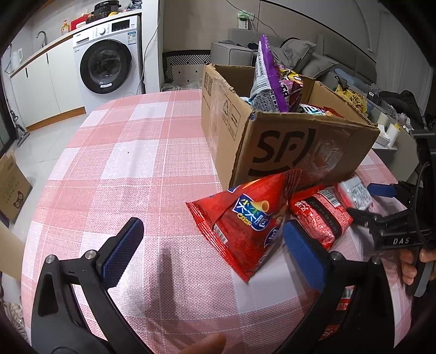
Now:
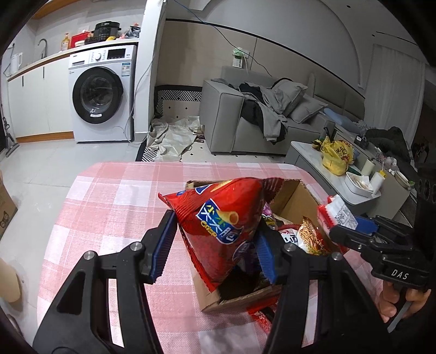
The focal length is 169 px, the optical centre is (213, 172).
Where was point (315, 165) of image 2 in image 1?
hidden
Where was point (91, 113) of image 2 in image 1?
[101, 85]
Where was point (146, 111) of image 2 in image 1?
[156, 75]
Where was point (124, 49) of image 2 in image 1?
[128, 20]
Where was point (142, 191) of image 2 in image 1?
[162, 107]
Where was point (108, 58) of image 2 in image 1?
[113, 30]
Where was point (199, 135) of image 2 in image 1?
hidden
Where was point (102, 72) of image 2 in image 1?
[108, 44]
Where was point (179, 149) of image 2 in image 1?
hidden
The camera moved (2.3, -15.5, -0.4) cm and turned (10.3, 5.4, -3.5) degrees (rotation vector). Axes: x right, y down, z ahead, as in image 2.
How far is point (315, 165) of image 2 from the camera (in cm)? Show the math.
In image 1: hidden, so can't triangulate
Depth ≈ 103.9 cm
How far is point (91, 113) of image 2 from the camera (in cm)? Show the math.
In image 1: (101, 85)
Lens distortion: too large to triangulate
Depth ≈ 140.9 cm
